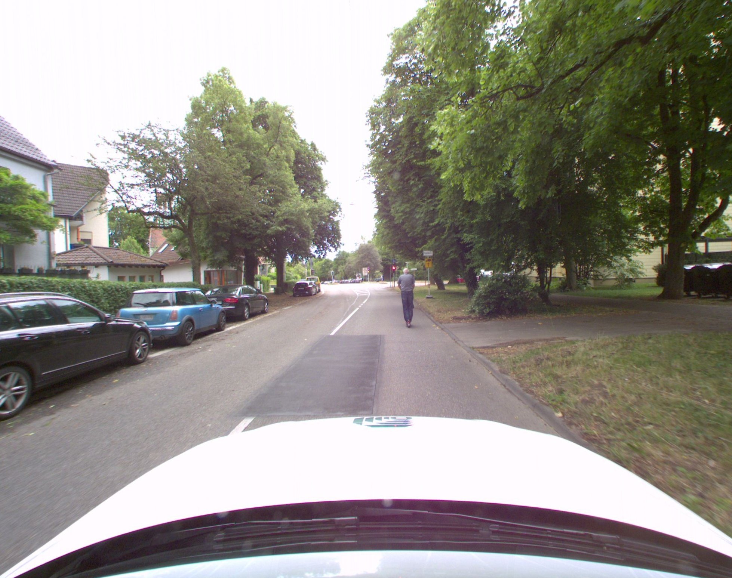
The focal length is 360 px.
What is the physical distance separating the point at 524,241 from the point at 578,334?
471 centimetres

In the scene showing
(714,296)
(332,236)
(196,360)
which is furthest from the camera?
(332,236)

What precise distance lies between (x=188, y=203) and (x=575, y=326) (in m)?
15.9

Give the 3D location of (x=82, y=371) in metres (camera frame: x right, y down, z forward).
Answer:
(-4.40, 1.26, 5.83)

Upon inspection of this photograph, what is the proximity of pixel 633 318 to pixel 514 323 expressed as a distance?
3372 mm

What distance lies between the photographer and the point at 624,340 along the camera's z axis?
7104 millimetres

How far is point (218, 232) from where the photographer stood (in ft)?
70.9

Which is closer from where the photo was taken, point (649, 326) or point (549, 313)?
point (649, 326)

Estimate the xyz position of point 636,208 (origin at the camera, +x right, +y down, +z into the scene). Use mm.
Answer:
(14516, -4271, 18866)

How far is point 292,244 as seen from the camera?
24.1 meters

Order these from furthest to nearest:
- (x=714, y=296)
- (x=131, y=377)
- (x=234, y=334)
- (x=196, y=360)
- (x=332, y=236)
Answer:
(x=332, y=236)
(x=714, y=296)
(x=234, y=334)
(x=196, y=360)
(x=131, y=377)

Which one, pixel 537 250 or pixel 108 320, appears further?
pixel 537 250

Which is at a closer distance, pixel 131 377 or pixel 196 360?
pixel 131 377

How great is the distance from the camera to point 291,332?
10851 mm

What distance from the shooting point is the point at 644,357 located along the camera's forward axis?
5430 millimetres

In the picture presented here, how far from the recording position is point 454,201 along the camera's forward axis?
1320 centimetres

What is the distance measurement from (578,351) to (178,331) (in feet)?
27.8

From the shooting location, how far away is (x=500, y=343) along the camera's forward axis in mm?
8106

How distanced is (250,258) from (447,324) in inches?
686

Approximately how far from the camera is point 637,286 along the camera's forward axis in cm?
2372

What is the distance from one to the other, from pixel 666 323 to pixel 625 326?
1148 millimetres

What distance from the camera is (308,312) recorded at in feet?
57.4

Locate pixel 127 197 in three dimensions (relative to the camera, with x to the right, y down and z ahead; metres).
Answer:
(-9.91, -3.77, 15.34)
